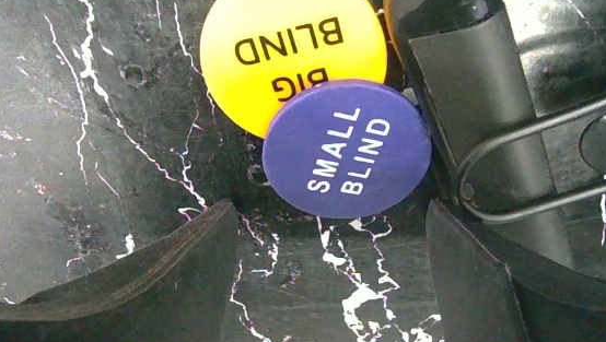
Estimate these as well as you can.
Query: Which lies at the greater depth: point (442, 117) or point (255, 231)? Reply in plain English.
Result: Point (255, 231).
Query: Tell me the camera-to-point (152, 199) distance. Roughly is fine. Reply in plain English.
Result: It's about 0.16 meters away.
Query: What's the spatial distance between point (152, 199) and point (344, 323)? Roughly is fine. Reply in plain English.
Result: approx 0.08 meters
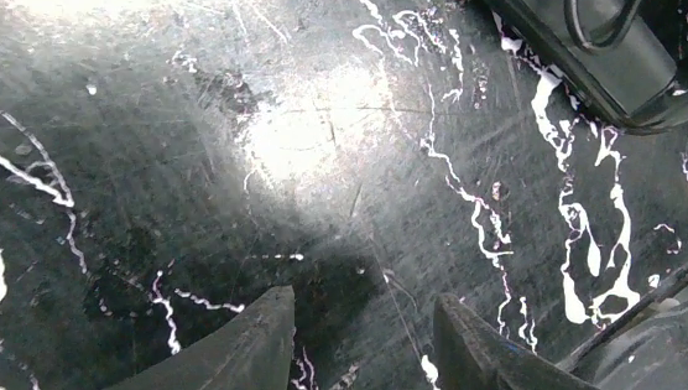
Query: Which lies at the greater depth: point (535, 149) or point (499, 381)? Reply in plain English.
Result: Point (535, 149).
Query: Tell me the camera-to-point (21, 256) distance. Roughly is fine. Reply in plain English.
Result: It's about 0.12 meters away.
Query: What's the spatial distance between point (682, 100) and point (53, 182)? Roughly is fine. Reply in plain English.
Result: approx 0.18 meters
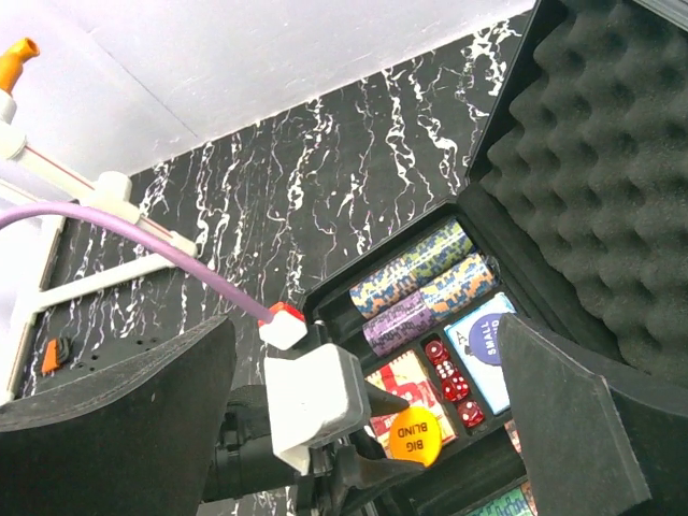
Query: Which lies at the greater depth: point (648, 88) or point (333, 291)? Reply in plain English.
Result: Point (333, 291).
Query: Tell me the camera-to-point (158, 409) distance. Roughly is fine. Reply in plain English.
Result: It's about 0.10 meters away.
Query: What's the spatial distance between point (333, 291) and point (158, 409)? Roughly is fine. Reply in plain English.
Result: approx 0.42 meters
